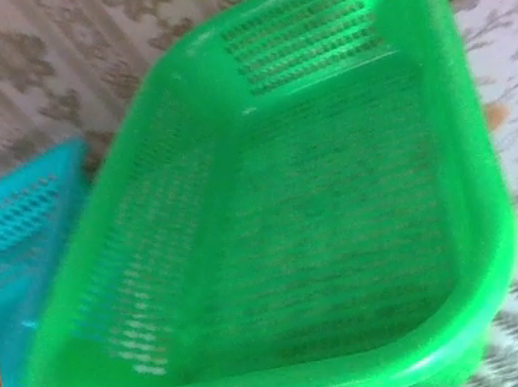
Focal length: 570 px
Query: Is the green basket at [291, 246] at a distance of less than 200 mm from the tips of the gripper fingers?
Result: nope
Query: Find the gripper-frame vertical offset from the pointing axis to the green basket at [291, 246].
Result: down: 158 mm
